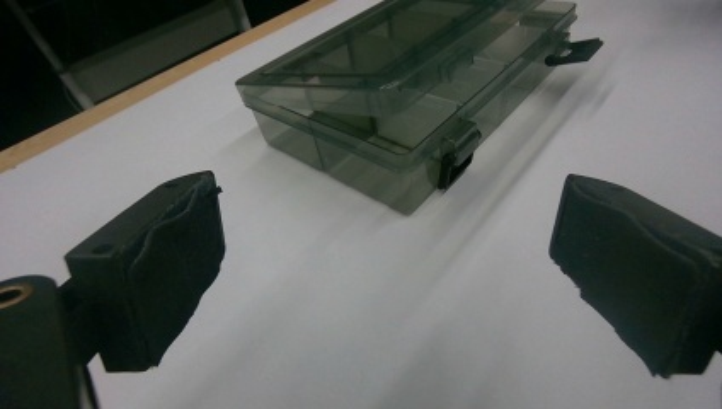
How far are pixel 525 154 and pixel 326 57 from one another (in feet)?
0.511

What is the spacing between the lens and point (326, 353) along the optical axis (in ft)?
0.483

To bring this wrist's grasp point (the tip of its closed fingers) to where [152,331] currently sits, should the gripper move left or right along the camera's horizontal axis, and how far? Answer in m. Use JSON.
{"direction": "left", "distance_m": 0.049}

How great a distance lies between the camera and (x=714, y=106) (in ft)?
0.713

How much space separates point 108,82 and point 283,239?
1672mm

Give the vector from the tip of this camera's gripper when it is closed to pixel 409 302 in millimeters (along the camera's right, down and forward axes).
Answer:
(11, 40, 46)

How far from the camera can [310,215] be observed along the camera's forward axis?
0.205 metres

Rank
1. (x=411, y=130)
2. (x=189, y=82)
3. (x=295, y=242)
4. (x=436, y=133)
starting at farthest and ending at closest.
(x=189, y=82), (x=411, y=130), (x=295, y=242), (x=436, y=133)

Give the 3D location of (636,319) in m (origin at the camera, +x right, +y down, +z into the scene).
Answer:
(0.055, 0.023, 0.073)

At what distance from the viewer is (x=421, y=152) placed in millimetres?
169

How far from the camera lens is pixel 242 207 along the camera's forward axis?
0.220 m

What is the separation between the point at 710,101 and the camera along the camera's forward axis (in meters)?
0.221

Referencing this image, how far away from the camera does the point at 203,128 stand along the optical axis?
0.293 meters

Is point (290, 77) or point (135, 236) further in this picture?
point (290, 77)

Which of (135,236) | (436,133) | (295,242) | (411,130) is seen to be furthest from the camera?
(411,130)

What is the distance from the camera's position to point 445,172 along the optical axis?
188mm

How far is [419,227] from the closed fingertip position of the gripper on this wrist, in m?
0.078

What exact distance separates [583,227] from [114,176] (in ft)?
0.957

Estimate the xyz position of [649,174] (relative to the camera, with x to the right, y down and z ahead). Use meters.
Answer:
(0.148, -0.015, 0.188)

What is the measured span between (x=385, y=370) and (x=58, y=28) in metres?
1.700

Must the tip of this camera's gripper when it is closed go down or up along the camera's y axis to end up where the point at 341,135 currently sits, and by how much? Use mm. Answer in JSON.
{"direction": "up", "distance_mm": 36}

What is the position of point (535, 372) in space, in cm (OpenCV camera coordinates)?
(6.2, 6.0, 13.0)

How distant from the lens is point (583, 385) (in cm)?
12.5

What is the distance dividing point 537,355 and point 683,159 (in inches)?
5.62

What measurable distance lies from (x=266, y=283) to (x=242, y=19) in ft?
6.177

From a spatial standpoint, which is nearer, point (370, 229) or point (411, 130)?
point (370, 229)

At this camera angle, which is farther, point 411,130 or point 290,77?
point 290,77
